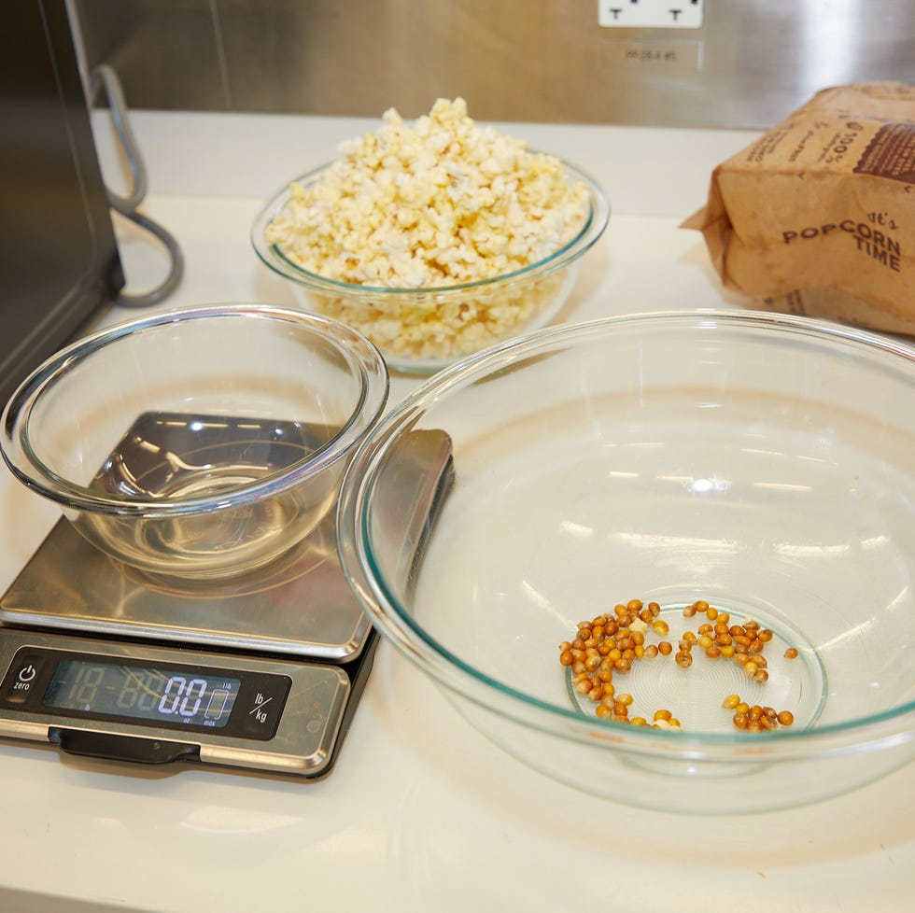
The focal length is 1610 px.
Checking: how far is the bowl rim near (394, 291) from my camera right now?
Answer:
97.1 centimeters
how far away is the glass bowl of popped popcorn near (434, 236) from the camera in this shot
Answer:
98.3 centimeters
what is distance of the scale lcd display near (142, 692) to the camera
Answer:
82.9 centimeters
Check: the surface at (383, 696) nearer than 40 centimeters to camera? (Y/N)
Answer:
N
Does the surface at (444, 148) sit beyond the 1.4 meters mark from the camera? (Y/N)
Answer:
N
